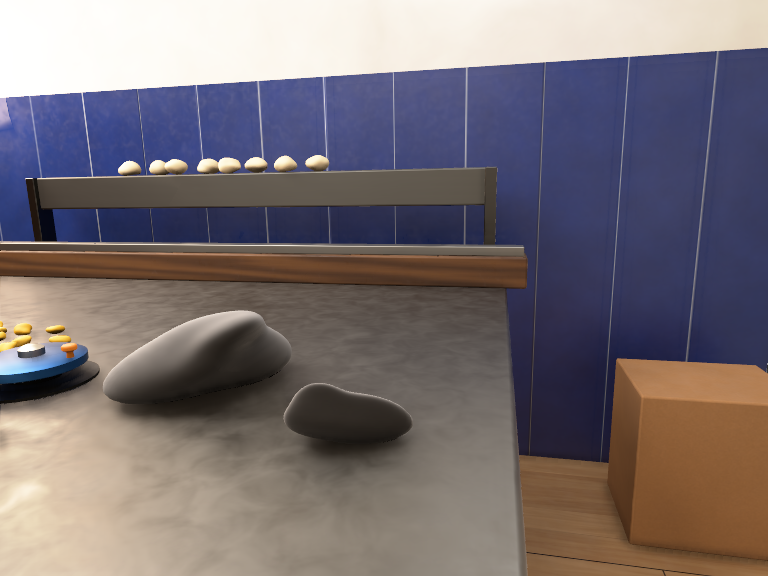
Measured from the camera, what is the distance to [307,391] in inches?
25.65

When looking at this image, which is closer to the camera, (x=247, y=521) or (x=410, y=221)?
(x=247, y=521)

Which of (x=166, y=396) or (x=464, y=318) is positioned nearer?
(x=166, y=396)

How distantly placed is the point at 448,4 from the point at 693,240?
1.241 meters

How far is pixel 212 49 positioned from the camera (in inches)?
83.36

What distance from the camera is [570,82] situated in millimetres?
1861

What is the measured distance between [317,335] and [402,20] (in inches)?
54.28

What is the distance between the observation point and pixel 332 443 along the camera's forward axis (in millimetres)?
669

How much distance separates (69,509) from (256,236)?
177.1 cm

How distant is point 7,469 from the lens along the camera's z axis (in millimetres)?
620

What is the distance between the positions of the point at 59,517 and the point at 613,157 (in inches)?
75.59

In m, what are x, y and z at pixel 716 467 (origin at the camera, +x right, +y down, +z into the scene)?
(0.980, 0.529, 1.523)

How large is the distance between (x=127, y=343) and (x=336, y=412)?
0.686 metres

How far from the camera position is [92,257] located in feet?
6.294

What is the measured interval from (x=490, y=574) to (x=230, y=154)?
81.31 inches

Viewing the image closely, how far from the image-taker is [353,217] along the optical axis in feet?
6.986

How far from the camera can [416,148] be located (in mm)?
2021

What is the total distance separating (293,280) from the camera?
69.47 inches

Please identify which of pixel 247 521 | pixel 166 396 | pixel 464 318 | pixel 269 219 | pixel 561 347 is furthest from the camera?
pixel 269 219

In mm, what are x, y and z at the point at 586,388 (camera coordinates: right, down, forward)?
(808, 401, 2063)

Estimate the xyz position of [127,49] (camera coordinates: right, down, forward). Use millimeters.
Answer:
(-1090, -1013, 2196)

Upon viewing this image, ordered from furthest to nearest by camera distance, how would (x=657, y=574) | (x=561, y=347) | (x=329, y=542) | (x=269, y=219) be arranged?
1. (x=269, y=219)
2. (x=561, y=347)
3. (x=657, y=574)
4. (x=329, y=542)

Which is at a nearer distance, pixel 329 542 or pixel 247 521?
pixel 329 542
